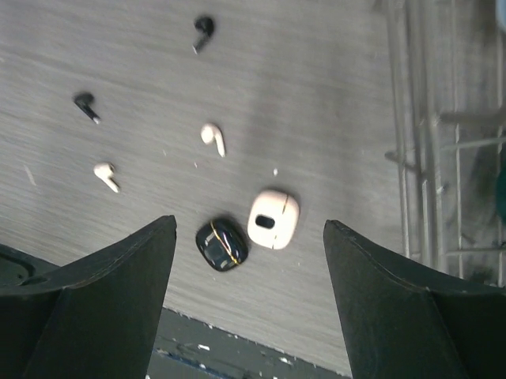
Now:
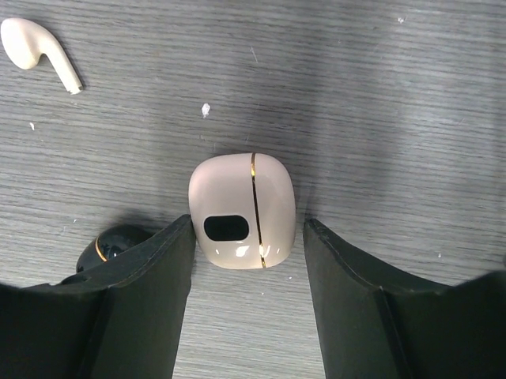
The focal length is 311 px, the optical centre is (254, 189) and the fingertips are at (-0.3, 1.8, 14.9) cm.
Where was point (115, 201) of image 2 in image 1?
[220, 206]
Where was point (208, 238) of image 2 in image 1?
[255, 224]
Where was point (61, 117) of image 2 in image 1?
[210, 163]
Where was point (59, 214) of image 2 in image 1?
[191, 208]
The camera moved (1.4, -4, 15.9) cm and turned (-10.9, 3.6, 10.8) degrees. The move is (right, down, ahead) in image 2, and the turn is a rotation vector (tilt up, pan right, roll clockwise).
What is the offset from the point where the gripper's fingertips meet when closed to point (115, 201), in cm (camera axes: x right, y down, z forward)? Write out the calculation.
In image 1: (220, 206)
Lens distortion: small
Corrected for the turn = (220, 206) rotated by (10.9, -3.6, -10.8) degrees = (198, 155)
Parallax in x = 198 - 115 = 83 px
Pixels from centre = 198 - 254 = -56 px
Depth = (focal length · move right - pixels from centre · move ahead) / parallax = (311 · 1.4 - (-56) · 15.9) / 83 = (435.4 - (-890.4)) / 83 = 1325.8 / 83 = 16.0 cm
Right of the camera = (x - centre x) · depth / focal length = (115 - 254) · 16.0 / 311 = -7.2 cm
Down from the camera = (y - centre y) · depth / focal length = (201 - 189) · 16.0 / 311 = 0.6 cm
From the fingertips = (right, down, depth) - fingertips = (-7.2, 0.6, 16.0) - (-0.3, 1.8, 14.9) = (-6.9, -1.2, 1.1) cm
Is that point where the fingertips would close? no
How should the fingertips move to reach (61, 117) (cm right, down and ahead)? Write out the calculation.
In image 1: (210, 163)
Lens distortion: small
Corrected for the turn = (210, 163) rotated by (10.9, -3.6, -10.8) degrees = (178, 113)
Parallax in x = 178 - 61 = 117 px
Pixels from centre = 178 - 254 = -76 px
Depth = (focal length · move right - pixels from centre · move ahead) / parallax = (311 · 1.4 - (-76) · 15.9) / 117 = (435.4 - (-1208.4)) / 117 = 1643.8 / 117 = 14.0 cm
Right of the camera = (x - centre x) · depth / focal length = (61 - 254) · 14.0 / 311 = -8.7 cm
Down from the camera = (y - centre y) · depth / focal length = (117 - 189) · 14.0 / 311 = -3.2 cm
From the fingertips = (right, down, depth) - fingertips = (-8.7, -3.2, 14.0) - (-0.3, 1.8, 14.9) = (-8.4, -5.0, -0.9) cm
Is that point where the fingertips would close? no
